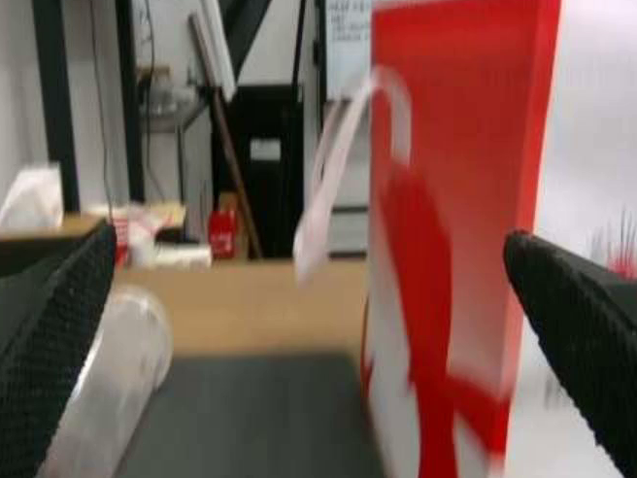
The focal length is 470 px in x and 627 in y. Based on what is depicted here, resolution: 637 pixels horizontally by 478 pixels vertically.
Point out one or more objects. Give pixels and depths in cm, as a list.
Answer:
- cup (113, 372): 41.0 cm
- bag (461, 257): 23.1 cm

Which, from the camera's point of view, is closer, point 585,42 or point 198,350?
point 585,42

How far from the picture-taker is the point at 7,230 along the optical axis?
67.3cm

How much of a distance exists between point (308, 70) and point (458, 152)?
8.575 feet

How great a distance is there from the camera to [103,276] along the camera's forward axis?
0.108 meters

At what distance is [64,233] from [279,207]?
230.5 centimetres

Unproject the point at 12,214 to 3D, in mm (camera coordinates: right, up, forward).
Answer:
(-473, 28, 681)

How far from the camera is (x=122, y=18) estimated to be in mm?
1273

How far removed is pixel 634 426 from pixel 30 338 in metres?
0.104

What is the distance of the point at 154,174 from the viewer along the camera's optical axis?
1.790 meters

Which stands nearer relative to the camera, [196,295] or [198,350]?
[198,350]

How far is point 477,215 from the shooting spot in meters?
0.215

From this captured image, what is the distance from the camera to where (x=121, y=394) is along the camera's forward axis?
403 mm

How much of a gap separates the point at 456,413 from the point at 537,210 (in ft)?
0.302

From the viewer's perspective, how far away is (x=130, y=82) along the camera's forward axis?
52.46 inches

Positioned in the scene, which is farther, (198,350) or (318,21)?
(318,21)

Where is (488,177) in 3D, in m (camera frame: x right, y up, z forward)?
(0.070, 0.019, 0.205)

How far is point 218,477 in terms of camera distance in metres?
0.411
